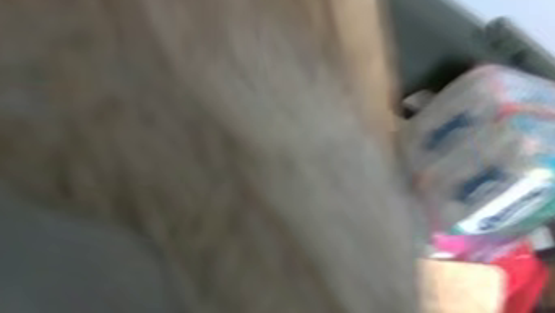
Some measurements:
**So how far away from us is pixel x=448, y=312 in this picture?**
Approx. 24.5 cm.

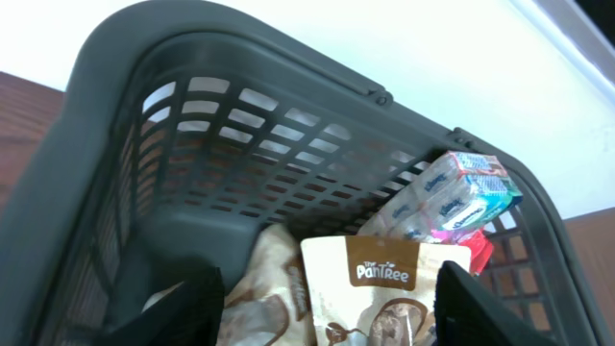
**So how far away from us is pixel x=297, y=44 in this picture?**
Approx. 20.1 cm.

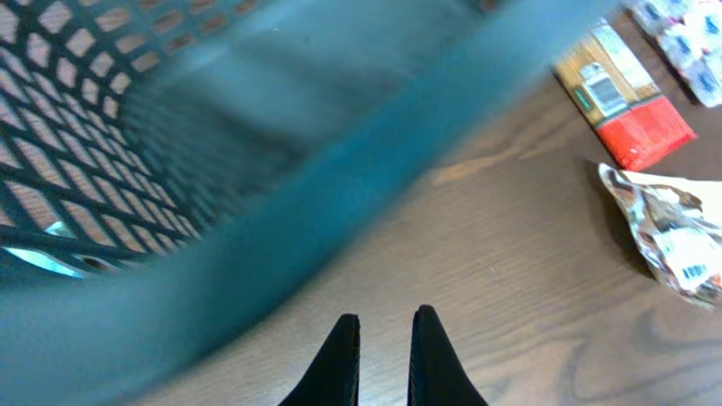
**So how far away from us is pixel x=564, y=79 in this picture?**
Approx. 40.6 cm.

